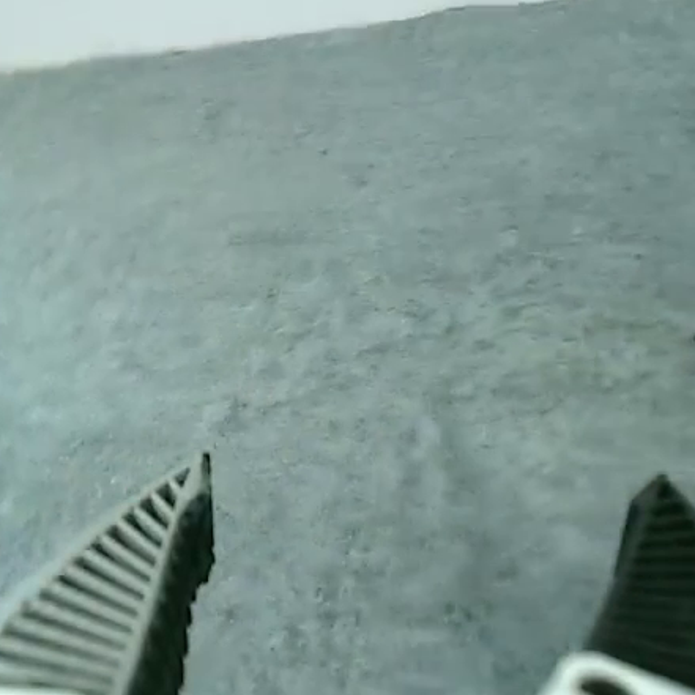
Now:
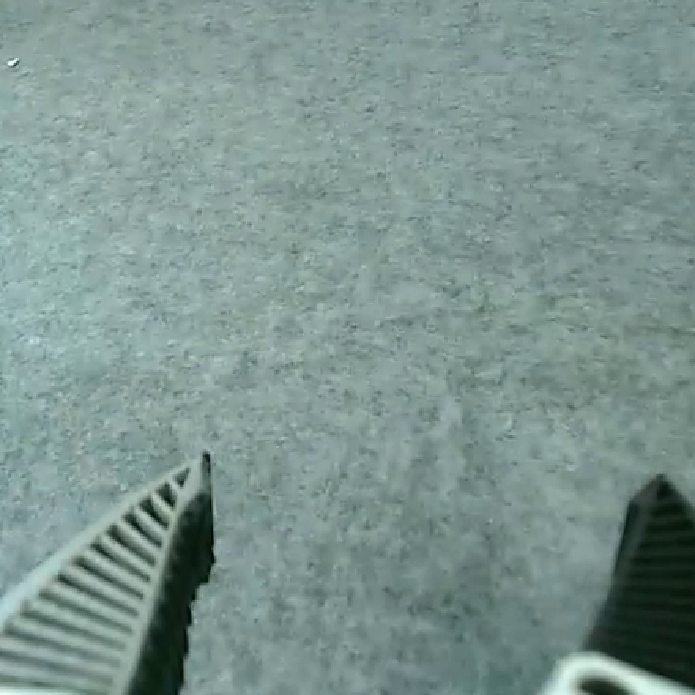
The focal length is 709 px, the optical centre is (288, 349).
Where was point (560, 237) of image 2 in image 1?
[514, 250]
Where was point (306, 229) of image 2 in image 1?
[279, 273]
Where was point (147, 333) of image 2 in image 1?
[138, 392]
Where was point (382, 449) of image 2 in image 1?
[369, 474]
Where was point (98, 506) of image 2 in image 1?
hidden
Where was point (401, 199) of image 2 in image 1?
[362, 233]
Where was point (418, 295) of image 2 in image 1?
[388, 323]
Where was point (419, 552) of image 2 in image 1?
[414, 567]
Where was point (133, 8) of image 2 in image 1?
[90, 88]
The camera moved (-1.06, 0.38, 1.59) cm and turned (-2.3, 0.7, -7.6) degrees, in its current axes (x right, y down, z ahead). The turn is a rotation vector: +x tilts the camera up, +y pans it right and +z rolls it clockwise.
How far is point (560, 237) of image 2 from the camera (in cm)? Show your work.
Same point in image 1: (514, 250)
Lens distortion: small
Corrected for the turn = (514, 250) rotated by (2.3, -0.7, 7.6) degrees = (519, 252)
Disparity in x = 519 − 560 = -41 px
Pixels from centre = 519 − 288 = 231 px
Depth = (focal length × move right − pixels from centre × move ahead) / disparity = (709 × (-1.06) − 231 × 1.59) / (-41) = (-751.54 − 367.29) / (-41) = -1118.83 / (-41) = 27.3 cm
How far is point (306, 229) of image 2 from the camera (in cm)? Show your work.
Same point in image 1: (279, 273)
Lens distortion: small
Corrected for the turn = (279, 273) rotated by (2.3, -0.7, 7.6) degrees = (282, 243)
Disparity in x = 282 − 306 = -24 px
Pixels from centre = 282 − 288 = -6 px
Depth = (focal length × move right − pixels from centre × move ahead) / disparity = (709 × (-1.06) − (-6) × 1.59) / (-24) = (-751.54 − (-9.54)) / (-24) = -742 / (-24) = 30.9 cm
